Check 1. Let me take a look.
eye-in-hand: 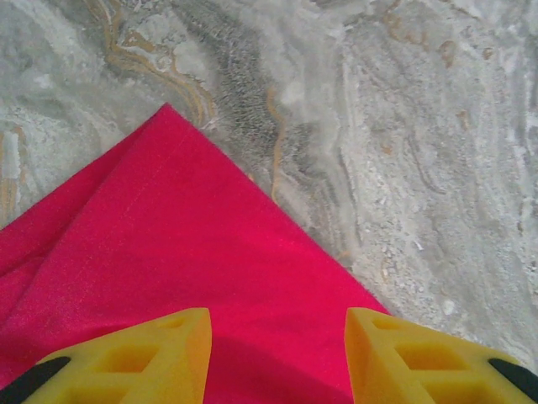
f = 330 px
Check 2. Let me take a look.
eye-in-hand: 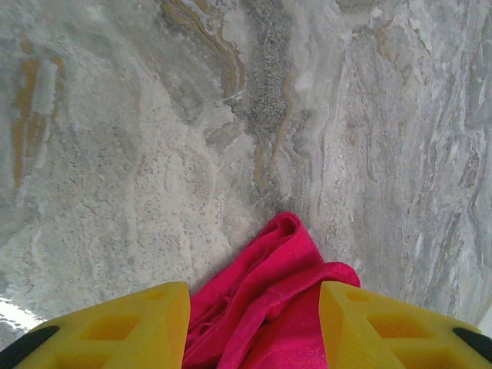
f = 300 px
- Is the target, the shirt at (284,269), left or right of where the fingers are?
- right
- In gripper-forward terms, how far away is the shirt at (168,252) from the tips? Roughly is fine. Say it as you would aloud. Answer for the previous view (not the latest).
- six centimetres
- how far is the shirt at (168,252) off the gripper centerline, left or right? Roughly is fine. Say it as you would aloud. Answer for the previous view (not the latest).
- five centimetres left
